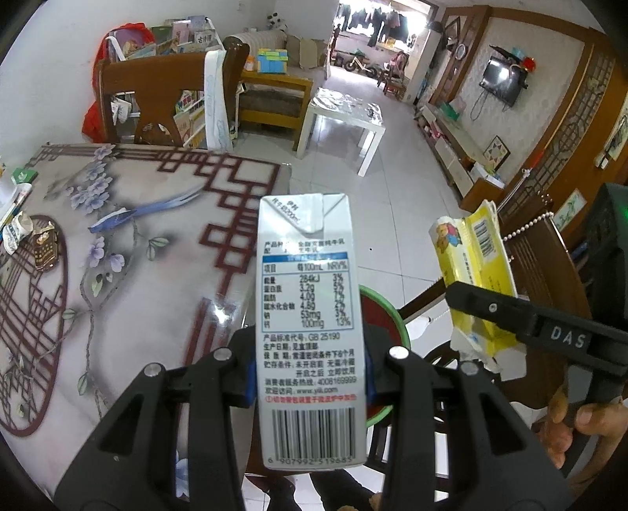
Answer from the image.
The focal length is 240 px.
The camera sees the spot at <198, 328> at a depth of 0.236 m.
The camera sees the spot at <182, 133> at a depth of 0.935 m.
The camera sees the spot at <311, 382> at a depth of 0.072 m.
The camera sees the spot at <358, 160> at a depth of 1.945 m.
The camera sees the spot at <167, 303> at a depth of 0.243 m.
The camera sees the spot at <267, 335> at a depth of 0.079 m.
